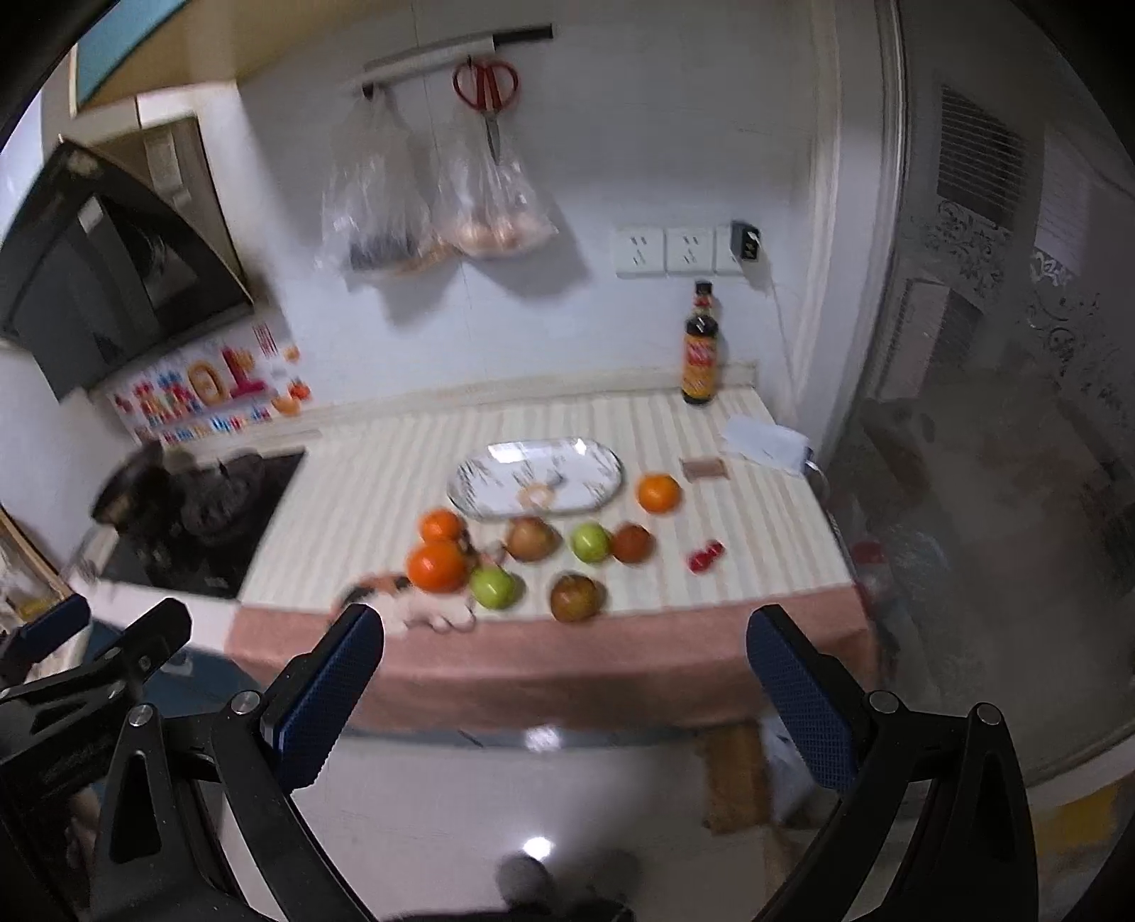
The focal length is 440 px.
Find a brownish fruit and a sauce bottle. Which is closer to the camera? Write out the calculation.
Brownish fruit: at (577, 596), depth ≈ 51.6 cm
Sauce bottle: at (699, 369), depth ≈ 76.9 cm
Comparison: 51.6 < 76.9
Answer: brownish fruit
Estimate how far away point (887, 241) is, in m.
0.458
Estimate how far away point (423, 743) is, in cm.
110.7
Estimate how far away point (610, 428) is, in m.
0.809
